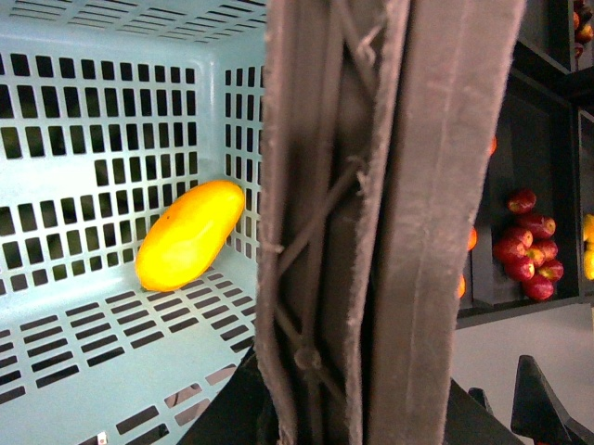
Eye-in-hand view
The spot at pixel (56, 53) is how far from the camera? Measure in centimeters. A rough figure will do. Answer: 24 cm
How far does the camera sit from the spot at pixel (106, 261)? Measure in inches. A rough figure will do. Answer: 12 in
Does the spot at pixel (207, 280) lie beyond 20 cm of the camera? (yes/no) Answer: yes
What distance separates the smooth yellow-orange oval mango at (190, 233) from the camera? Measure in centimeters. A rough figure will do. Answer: 29 cm
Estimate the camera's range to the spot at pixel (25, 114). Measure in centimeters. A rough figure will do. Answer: 24 cm
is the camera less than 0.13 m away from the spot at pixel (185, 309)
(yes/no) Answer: no
